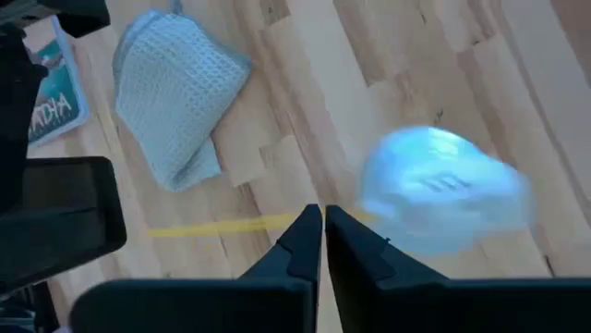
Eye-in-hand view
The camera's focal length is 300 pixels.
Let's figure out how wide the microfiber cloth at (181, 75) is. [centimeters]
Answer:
Probably around 12.0 centimeters.
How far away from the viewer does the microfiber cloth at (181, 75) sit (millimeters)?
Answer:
Around 306 millimeters.
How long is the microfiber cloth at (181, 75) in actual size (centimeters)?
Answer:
About 16.9 centimeters, I think.
